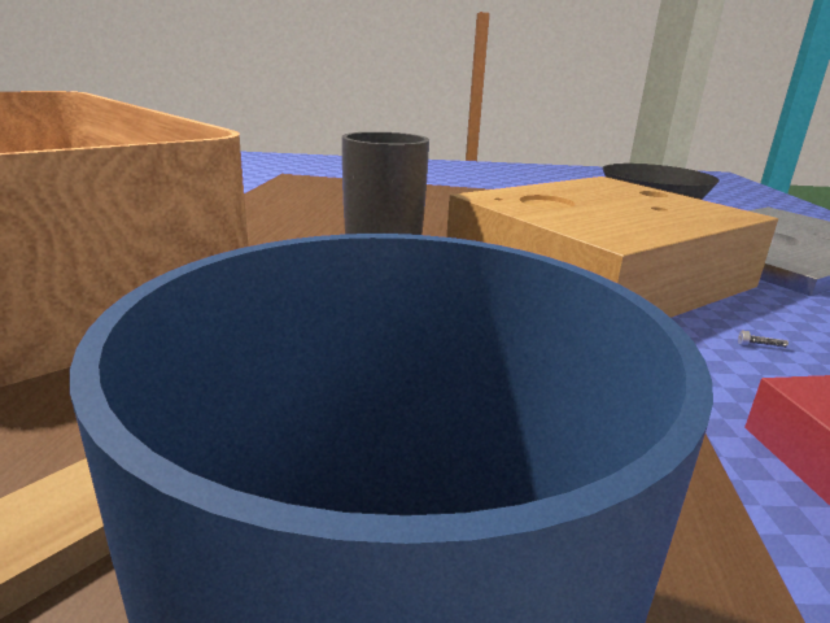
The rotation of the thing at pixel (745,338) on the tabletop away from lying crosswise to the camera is 14 degrees.
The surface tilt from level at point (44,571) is 90 degrees.
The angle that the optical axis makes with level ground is 25 degrees.
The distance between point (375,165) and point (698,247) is 18.3 centimetres.
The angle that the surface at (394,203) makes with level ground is 88 degrees.
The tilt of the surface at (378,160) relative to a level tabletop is 90 degrees.
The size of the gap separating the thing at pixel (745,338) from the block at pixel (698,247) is 3.5 centimetres.
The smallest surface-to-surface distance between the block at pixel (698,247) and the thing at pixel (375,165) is 1.9 centimetres.
